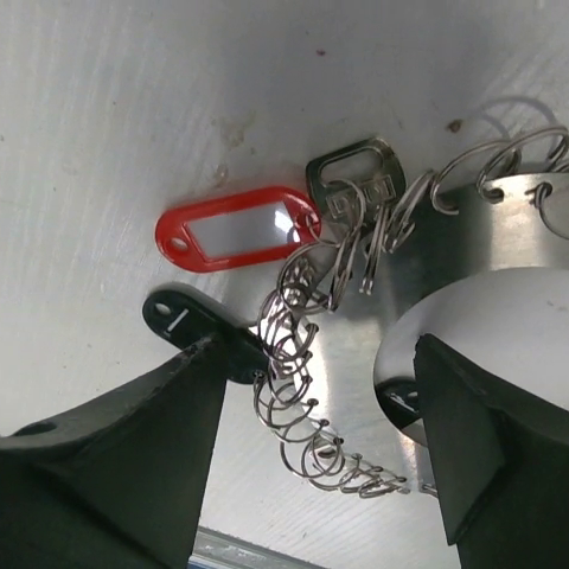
Measure longest side of the red tag near (x=250, y=228). I need it in m. 0.048 m.
